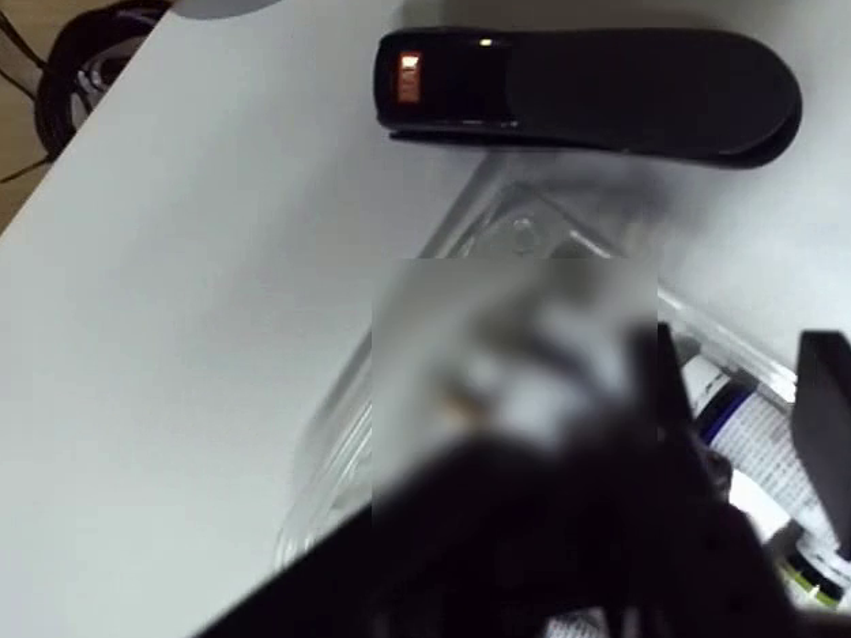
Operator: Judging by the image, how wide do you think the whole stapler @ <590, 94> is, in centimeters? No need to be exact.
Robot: Approximately 4 cm
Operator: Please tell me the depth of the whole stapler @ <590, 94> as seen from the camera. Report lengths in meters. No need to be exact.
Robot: Approximately 0.30 m
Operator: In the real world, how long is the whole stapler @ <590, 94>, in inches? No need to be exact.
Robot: Approximately 5 in
